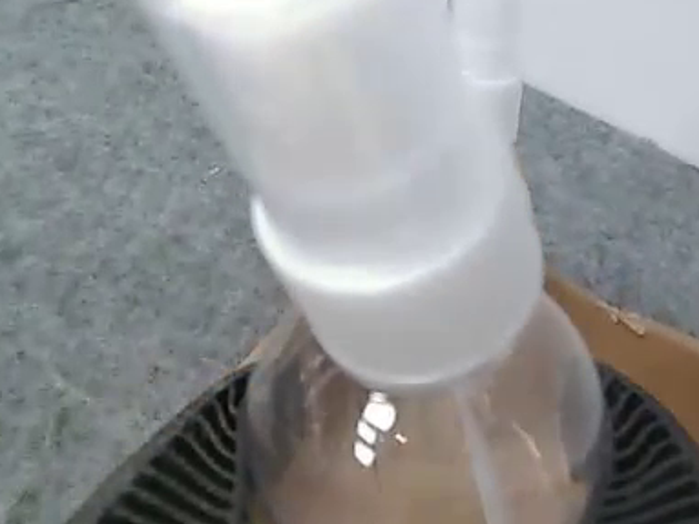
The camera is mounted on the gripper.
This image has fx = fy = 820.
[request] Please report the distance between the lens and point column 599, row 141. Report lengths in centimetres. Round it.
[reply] Roughly 38 cm from the viewpoint.
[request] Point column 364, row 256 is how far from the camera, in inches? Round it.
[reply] Maybe 3 in.
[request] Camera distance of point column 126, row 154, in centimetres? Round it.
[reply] That's 35 cm.
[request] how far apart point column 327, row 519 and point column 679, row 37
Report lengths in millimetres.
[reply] About 306 mm.
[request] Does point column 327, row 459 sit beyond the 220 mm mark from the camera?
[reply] No.
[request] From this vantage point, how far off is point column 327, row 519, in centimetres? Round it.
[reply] The camera is 10 cm from point column 327, row 519.
